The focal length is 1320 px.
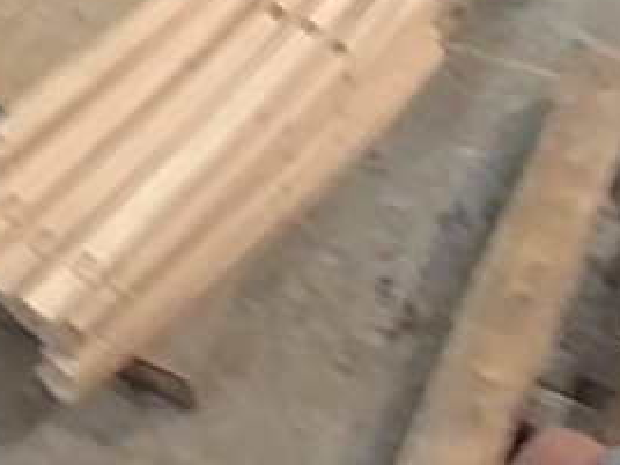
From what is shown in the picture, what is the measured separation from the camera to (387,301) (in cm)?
160.0

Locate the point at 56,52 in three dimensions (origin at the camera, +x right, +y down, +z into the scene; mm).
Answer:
(-317, -226, 1637)

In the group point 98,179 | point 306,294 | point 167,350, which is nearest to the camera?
point 98,179

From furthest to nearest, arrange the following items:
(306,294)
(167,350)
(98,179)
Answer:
(306,294)
(167,350)
(98,179)

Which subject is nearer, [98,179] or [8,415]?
[98,179]

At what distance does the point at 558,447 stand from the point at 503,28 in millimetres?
1143

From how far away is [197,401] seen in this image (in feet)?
4.981

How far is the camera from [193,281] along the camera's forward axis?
134.8 centimetres

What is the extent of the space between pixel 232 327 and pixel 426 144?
0.363m

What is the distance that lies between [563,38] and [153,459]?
2.613 ft

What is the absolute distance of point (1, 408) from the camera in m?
1.502

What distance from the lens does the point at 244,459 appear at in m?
1.515

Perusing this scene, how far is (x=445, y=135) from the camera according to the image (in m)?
1.703

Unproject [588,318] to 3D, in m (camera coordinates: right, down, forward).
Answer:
(0.333, 0.103, 1.608)

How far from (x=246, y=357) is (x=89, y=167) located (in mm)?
328

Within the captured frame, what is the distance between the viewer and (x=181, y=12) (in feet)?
4.701

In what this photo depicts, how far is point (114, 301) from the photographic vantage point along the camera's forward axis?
1285 mm

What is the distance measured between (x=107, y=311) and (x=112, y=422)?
0.262 m

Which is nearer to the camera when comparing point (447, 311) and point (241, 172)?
point (241, 172)

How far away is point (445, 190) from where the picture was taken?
166.5 cm

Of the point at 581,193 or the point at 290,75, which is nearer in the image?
the point at 290,75

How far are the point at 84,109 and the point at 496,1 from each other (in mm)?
680

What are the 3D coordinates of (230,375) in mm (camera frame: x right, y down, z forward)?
(-92, 165, 1511)
